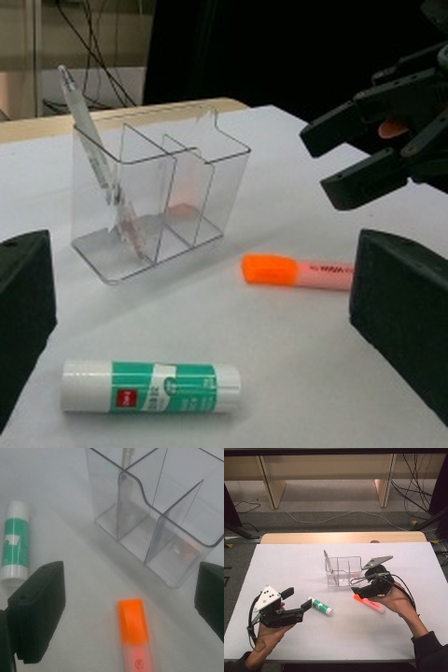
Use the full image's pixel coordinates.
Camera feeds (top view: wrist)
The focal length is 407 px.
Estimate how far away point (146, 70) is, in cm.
150.1
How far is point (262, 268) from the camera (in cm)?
32.2
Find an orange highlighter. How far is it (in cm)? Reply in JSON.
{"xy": [299, 271], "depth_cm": 32.5}
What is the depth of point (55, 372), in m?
0.235
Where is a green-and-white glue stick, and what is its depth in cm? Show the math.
Position in the image: (150, 387)
Edge pixels: (62, 387), (239, 387)
Apparent span = 239 - 62 = 177 px
Real span ≈ 9.4 cm
Distance = focal length * real span / apparent span = 407 * 9.4 / 177 = 21.6 cm
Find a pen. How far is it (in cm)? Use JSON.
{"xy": [97, 159], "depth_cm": 25.7}
